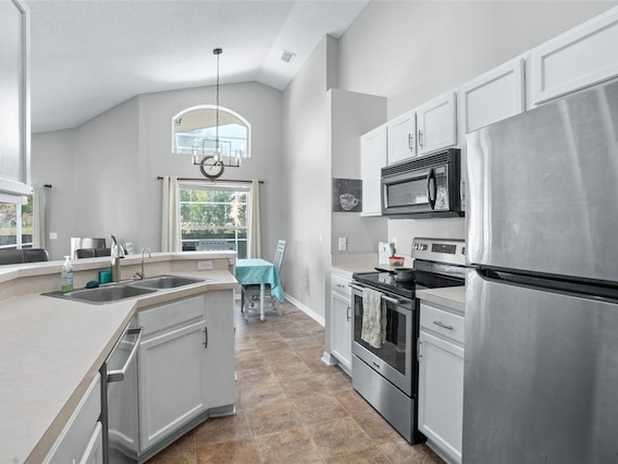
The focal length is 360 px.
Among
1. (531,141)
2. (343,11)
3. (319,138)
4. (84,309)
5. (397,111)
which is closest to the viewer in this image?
(531,141)

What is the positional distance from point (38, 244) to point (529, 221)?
7.81 metres

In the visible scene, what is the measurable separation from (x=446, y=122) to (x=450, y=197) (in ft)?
1.68

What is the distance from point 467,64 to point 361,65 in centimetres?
176

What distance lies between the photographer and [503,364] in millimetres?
1275

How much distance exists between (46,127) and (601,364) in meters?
8.11

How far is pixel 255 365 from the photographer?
3270 mm

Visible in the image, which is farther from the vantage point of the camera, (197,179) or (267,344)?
(197,179)

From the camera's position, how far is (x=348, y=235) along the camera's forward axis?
11.2 ft

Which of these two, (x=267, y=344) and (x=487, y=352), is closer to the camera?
(x=487, y=352)

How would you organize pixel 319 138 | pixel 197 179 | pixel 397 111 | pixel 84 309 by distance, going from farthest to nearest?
1. pixel 197 179
2. pixel 319 138
3. pixel 397 111
4. pixel 84 309

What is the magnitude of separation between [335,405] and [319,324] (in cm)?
212

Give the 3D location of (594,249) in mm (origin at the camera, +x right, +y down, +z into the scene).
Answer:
(803, 50, 991)

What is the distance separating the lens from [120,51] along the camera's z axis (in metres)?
4.33

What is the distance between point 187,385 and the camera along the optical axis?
212cm

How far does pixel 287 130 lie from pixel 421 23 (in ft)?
11.5

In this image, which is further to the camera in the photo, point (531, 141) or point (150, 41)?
point (150, 41)

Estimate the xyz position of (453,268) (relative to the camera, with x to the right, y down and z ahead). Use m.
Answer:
(0.98, 0.25, 2.41)

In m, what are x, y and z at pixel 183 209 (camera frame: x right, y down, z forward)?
(-2.21, -0.39, 6.26)

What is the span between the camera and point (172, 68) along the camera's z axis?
5207mm

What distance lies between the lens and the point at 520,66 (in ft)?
5.67

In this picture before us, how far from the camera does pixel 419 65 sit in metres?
3.17

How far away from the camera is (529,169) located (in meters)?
1.18
